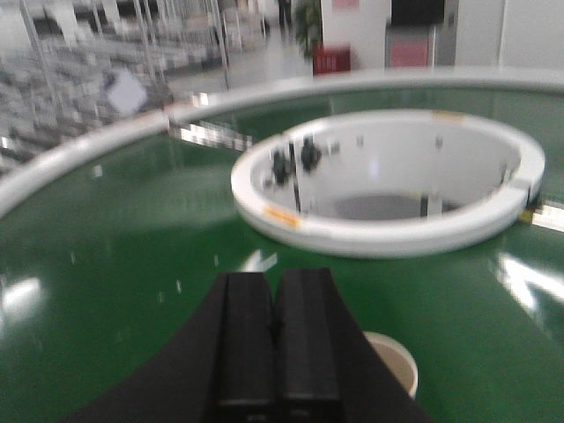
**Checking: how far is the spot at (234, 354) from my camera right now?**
about 9 centimetres

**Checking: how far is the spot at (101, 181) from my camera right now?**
about 105 centimetres

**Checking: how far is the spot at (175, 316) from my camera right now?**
about 59 centimetres

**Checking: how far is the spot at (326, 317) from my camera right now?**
about 10 centimetres

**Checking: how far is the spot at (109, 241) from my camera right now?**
about 79 centimetres

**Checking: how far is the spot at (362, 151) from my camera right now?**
about 117 centimetres

